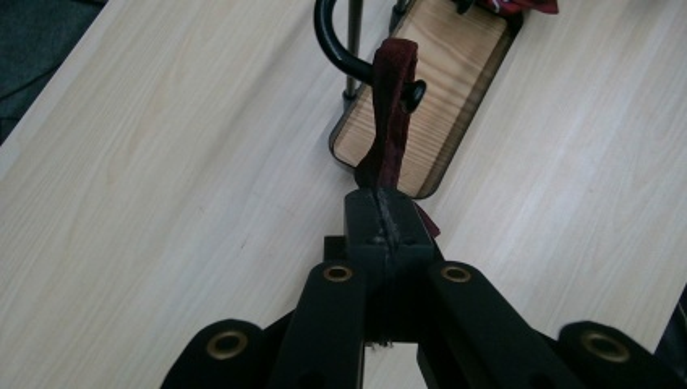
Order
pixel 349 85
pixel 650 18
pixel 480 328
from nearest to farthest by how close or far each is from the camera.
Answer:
pixel 480 328, pixel 349 85, pixel 650 18

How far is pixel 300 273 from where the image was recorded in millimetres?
308

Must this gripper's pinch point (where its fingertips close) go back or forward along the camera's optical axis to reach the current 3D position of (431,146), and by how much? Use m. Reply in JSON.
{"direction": "forward", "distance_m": 0.198}

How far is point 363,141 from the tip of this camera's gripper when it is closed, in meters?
0.207

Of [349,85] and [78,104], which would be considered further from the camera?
[78,104]

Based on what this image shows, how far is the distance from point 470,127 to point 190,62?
274 mm

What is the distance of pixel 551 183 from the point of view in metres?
0.312

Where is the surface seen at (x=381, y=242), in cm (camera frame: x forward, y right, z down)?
(8.5, 0.9, 1.1)

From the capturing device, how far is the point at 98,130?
1.097 feet

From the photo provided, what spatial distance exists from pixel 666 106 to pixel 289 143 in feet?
1.135

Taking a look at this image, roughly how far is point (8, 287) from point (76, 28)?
1.301m

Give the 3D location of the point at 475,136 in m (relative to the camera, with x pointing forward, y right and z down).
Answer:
(0.320, 0.120, -0.053)

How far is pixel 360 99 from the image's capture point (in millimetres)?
319

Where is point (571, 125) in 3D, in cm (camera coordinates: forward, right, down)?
(31.9, 20.8, -6.3)

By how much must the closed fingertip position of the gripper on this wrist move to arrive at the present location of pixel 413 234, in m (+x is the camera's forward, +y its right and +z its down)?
(-0.026, 0.008, 0.002)

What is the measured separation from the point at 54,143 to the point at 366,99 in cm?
30.1

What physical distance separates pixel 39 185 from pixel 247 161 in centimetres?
19.9

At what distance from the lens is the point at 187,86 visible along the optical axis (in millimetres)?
337

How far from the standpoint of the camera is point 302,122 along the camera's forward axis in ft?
1.075

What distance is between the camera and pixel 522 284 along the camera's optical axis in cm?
30.1

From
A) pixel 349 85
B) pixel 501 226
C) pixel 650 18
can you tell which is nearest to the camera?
pixel 349 85

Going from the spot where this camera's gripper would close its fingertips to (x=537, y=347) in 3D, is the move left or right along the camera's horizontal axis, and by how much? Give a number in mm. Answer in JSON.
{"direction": "right", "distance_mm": 20}

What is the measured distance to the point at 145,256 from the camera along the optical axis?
316 mm

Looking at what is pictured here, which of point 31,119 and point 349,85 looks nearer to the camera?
point 349,85

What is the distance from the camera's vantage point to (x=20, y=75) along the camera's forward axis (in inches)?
47.73

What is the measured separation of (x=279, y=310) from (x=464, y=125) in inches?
9.05

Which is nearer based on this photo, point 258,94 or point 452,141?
point 452,141
